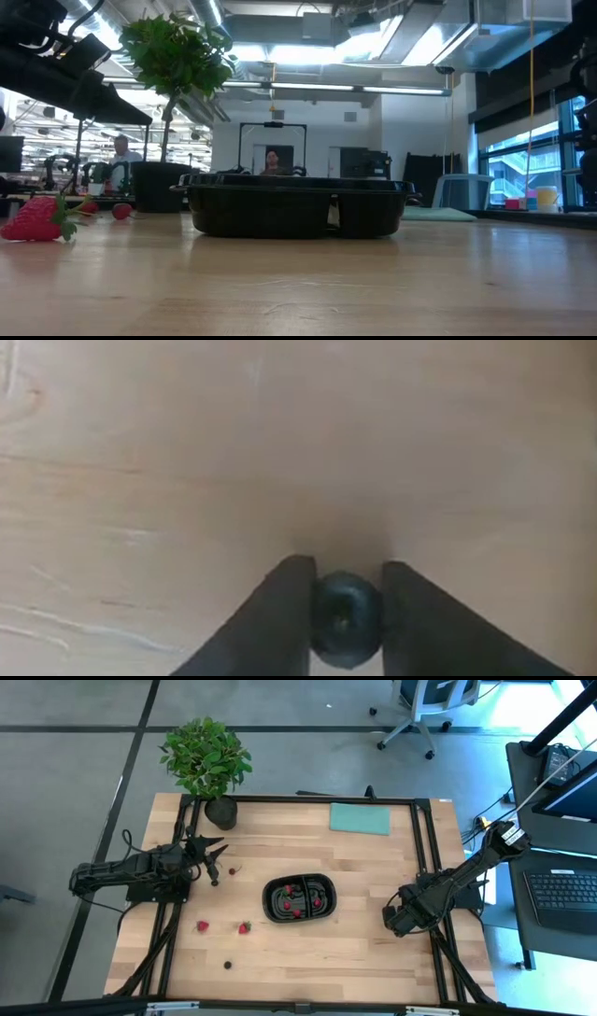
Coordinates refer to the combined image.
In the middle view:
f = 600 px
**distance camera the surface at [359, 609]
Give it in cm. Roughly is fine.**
10 cm

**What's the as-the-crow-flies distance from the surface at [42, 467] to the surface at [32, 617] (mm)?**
25 mm

